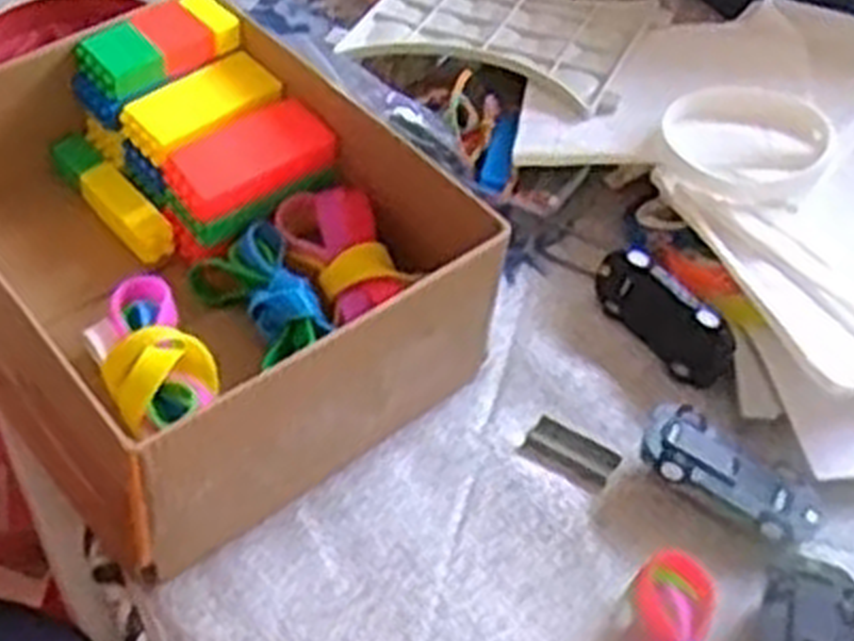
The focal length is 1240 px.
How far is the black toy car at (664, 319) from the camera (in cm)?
51.4
